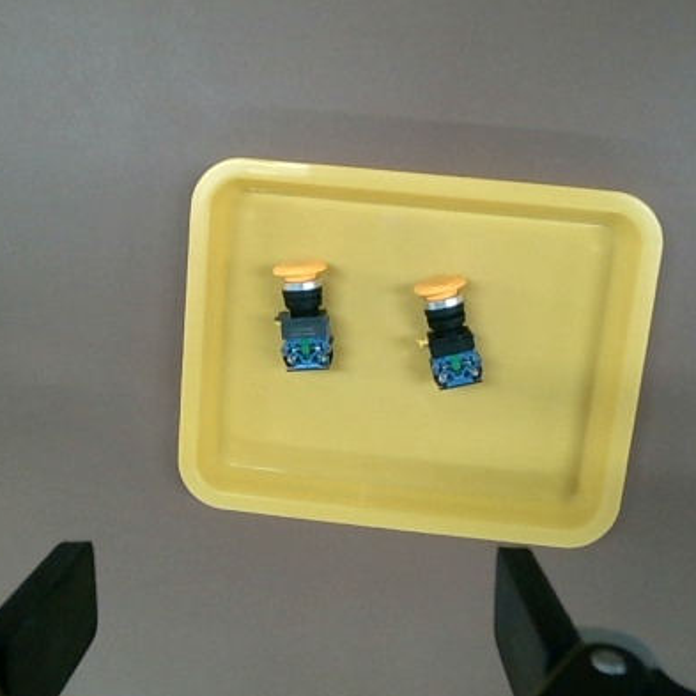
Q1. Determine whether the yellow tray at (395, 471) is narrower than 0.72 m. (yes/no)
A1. Yes

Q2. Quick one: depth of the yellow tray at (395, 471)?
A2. 0.541 m

